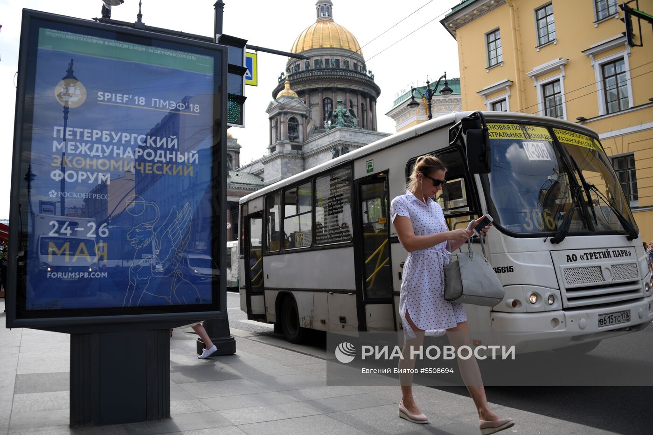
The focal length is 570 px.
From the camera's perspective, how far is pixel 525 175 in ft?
19.5

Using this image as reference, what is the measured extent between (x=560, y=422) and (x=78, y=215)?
4164mm

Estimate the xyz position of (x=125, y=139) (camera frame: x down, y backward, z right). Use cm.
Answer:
(-63, -458, -162)

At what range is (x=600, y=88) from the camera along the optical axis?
74.1ft

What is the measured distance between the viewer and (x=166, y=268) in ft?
15.2

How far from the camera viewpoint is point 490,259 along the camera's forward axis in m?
5.62

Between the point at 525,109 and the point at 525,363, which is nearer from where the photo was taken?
the point at 525,363

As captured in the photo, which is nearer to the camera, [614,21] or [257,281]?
[257,281]

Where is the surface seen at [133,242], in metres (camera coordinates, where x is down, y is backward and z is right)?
(0.20, -4.52, -1.54)

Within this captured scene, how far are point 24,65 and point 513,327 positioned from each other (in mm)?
4661

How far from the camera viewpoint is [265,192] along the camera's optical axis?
11.2 m

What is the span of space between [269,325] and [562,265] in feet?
31.3

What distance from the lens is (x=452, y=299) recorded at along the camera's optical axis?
4.16m

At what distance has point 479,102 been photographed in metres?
28.3

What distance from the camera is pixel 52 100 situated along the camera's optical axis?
4.31 metres

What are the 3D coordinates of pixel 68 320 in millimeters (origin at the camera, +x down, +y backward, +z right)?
(764, -4207, -1909)

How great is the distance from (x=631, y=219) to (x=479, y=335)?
2.48m

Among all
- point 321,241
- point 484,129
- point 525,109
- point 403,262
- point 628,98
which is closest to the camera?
point 484,129

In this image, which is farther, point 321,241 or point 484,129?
point 321,241

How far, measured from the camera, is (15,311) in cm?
407

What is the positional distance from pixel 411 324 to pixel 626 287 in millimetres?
2938

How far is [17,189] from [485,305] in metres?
3.50

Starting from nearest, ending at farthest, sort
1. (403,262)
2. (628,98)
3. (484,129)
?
(484,129) < (403,262) < (628,98)
